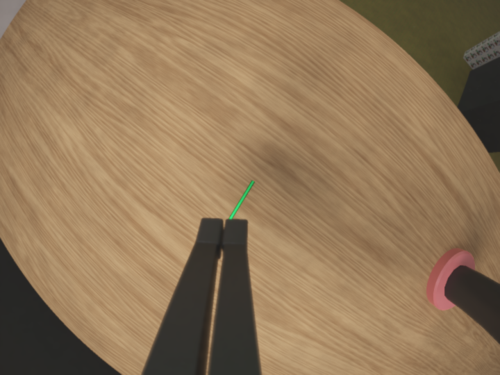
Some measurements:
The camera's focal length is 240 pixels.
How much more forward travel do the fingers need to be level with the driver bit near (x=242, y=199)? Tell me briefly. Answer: 11.8 cm or so.
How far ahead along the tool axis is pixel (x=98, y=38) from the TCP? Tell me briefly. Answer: Estimated 23.8 cm.
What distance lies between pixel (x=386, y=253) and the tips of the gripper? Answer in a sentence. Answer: The fingertips are 22.8 cm from pixel (x=386, y=253).
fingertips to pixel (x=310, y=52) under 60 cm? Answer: Yes.
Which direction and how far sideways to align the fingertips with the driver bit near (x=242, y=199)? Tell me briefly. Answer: Approximately 0.2 cm to the right.
